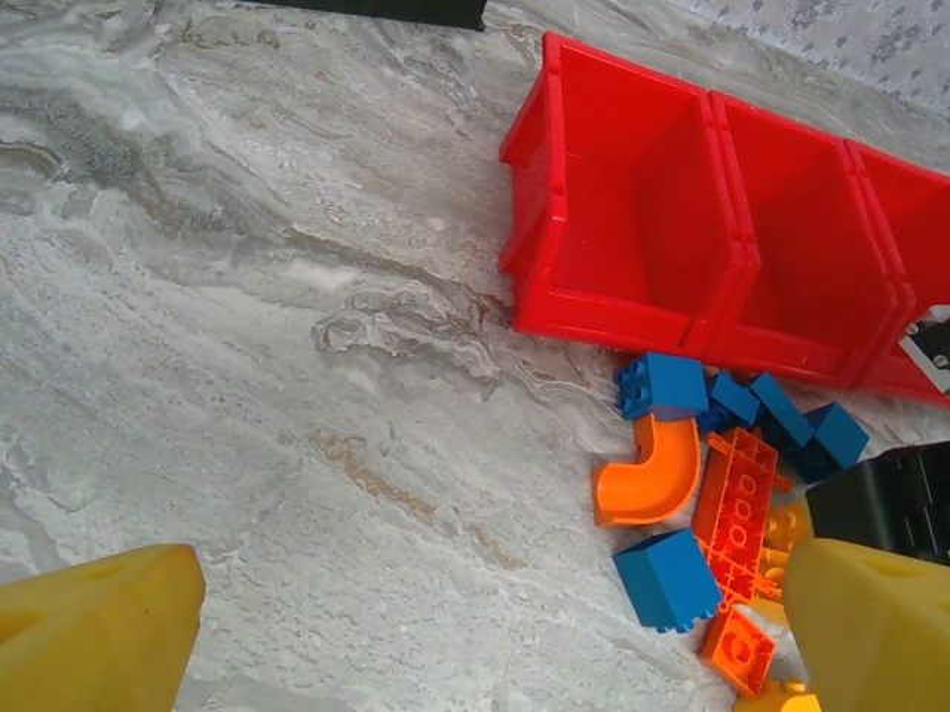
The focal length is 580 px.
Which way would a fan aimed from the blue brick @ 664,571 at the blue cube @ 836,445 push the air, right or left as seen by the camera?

right

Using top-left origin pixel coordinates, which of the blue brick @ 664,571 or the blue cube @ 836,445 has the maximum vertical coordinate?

the blue brick

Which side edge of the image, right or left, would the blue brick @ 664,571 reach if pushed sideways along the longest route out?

left

